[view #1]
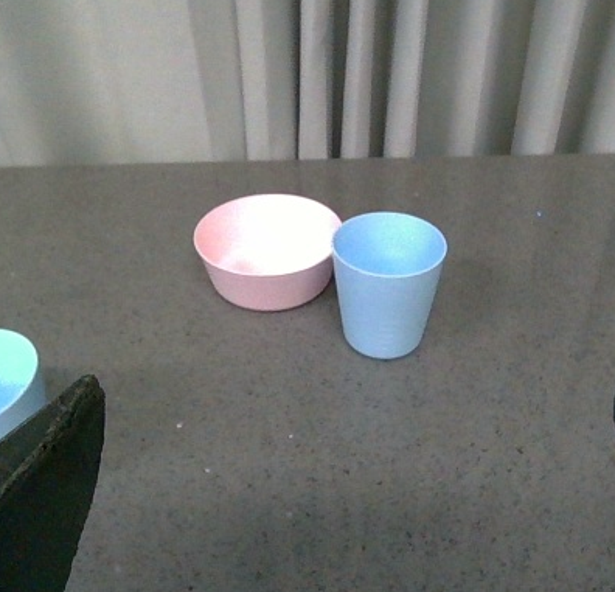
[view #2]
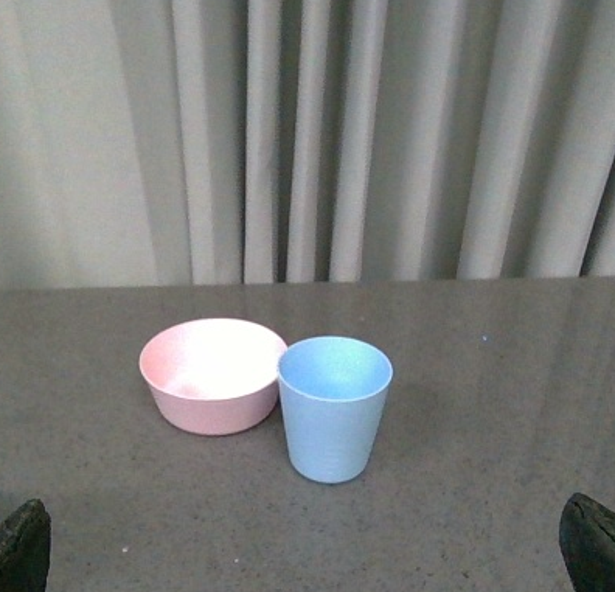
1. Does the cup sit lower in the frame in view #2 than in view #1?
yes
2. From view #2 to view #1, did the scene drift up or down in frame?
up
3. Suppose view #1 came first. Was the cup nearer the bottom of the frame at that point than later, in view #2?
no
